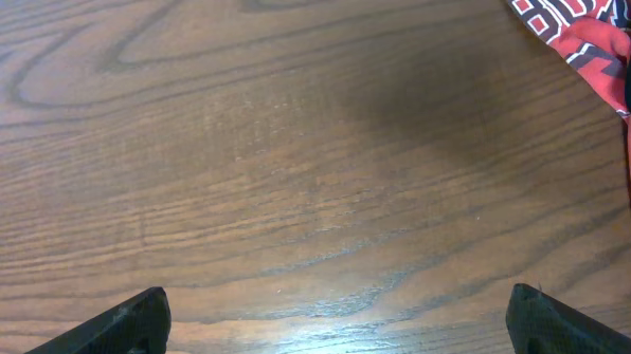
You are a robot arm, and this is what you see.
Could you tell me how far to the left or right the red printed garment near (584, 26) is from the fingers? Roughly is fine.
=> 0.14 meters right.
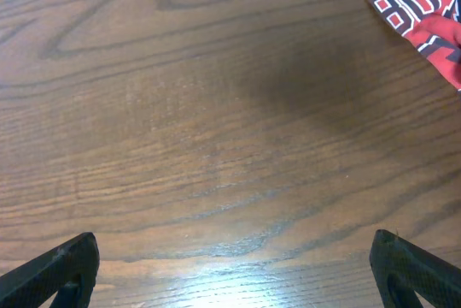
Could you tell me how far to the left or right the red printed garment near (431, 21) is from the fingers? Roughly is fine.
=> 0.14 meters right.
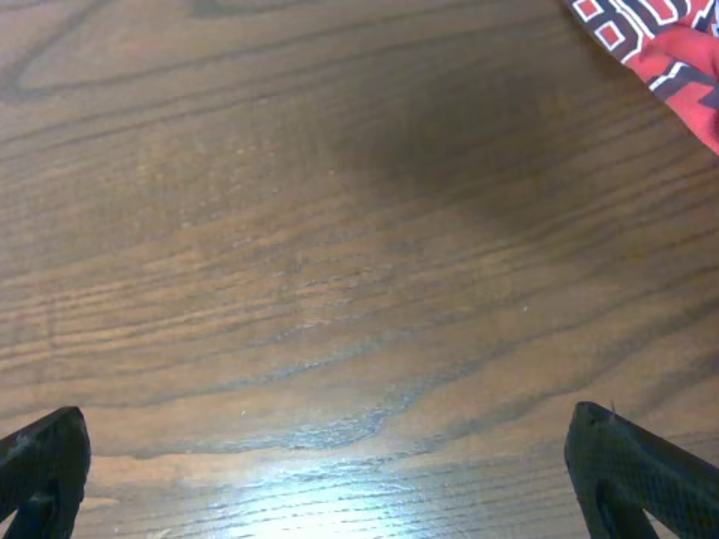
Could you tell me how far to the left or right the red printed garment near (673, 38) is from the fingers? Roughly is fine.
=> 0.14 meters right.
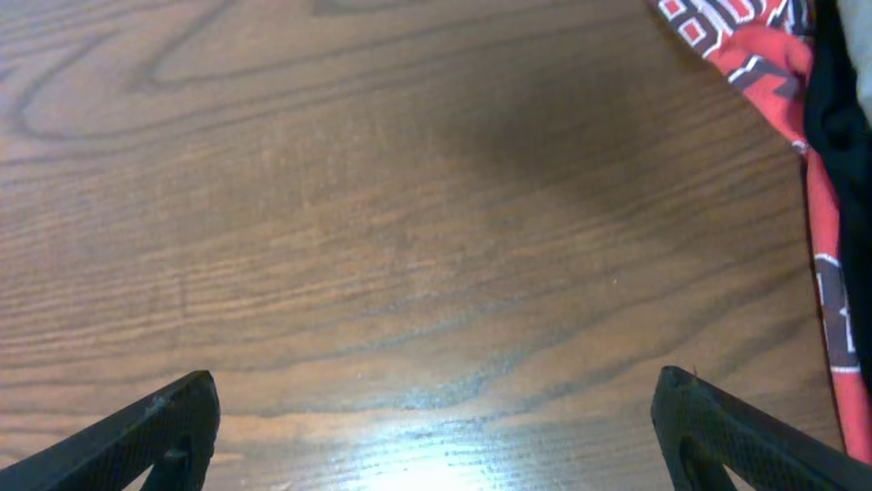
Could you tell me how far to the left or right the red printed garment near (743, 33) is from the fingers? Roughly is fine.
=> 0.14 meters right.
